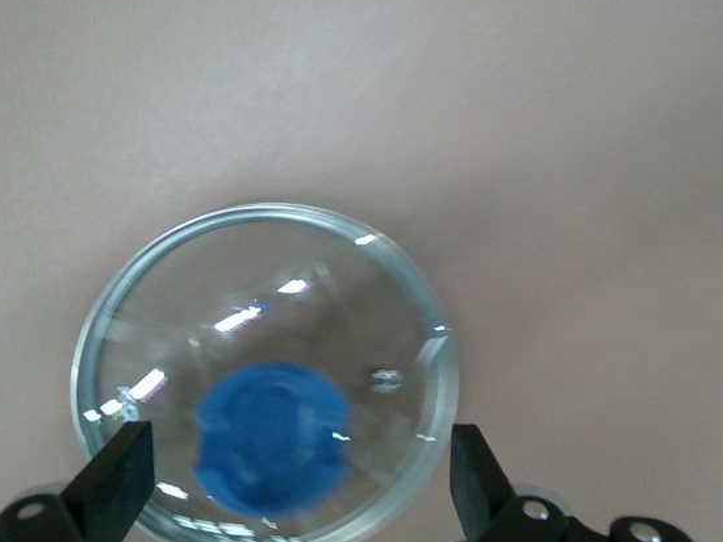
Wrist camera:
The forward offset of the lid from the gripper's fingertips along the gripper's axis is 7 centimetres.
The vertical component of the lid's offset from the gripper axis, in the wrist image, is 1 centimetre up.
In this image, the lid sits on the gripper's left.
